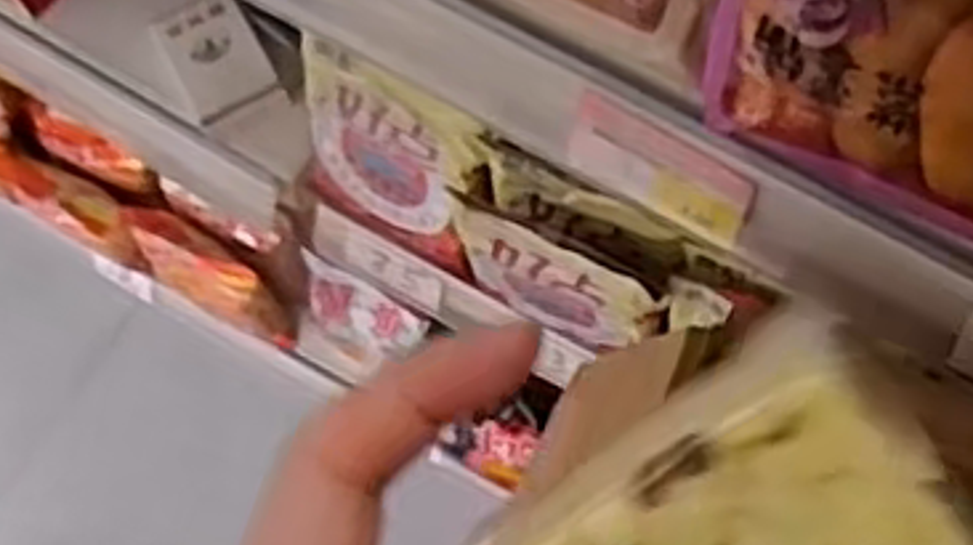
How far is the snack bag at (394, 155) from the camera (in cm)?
88.5
